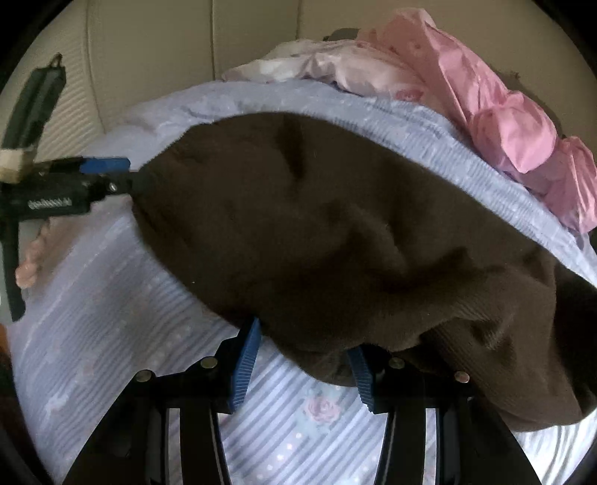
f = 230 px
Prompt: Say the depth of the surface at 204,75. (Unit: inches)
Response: 43.5

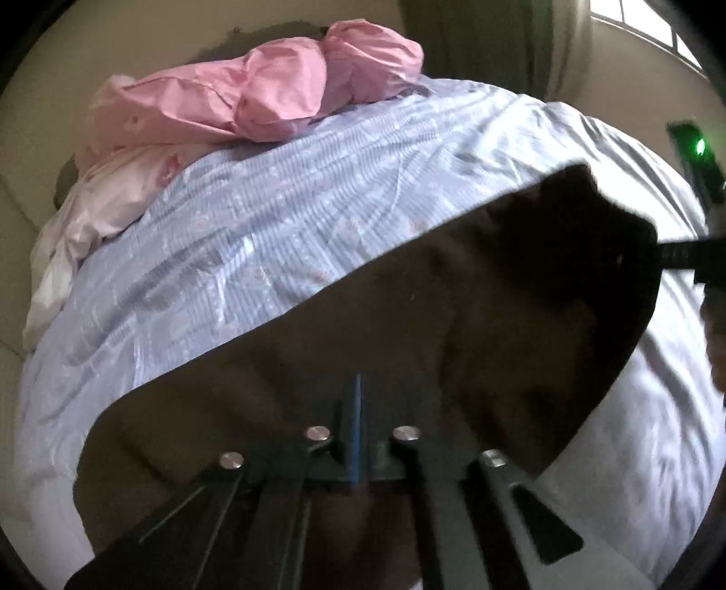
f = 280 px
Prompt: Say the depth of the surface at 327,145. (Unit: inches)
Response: 12.9

